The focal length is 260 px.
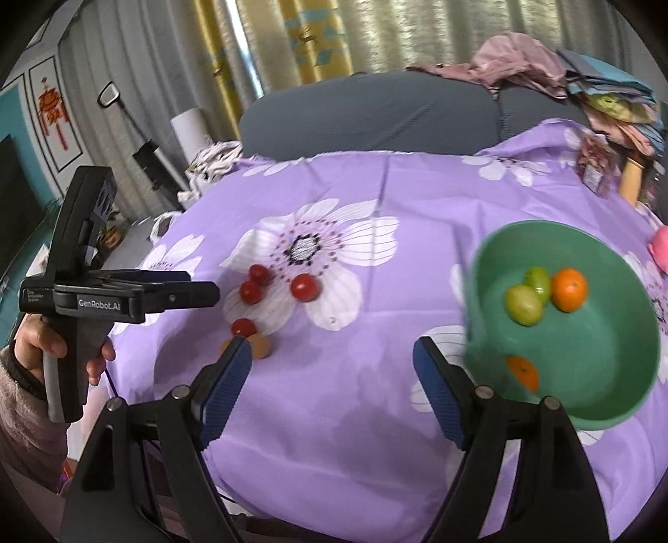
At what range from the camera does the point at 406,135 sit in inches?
21.92

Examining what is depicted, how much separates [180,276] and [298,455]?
206mm

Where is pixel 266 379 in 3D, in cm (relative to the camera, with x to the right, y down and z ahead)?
(-6.5, 10.0, 22.2)

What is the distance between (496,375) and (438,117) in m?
0.604

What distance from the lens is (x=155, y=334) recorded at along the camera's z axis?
0.942 ft

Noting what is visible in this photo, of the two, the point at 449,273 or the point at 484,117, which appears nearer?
the point at 449,273

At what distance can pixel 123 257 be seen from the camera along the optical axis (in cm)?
142.0

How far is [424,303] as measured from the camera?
224 millimetres

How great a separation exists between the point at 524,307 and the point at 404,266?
0.442ft

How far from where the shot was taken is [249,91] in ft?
2.967

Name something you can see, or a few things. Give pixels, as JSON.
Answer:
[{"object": "green bowl", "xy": [605, 376]}]

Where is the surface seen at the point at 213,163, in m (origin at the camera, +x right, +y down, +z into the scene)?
(-0.400, -0.361, 0.720)

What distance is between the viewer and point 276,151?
0.697 metres

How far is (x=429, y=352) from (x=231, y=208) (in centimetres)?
50.9

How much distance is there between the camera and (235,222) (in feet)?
1.476

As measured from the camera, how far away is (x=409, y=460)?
131 mm

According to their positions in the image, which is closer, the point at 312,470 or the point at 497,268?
the point at 312,470

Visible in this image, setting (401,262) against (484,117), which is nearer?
(401,262)
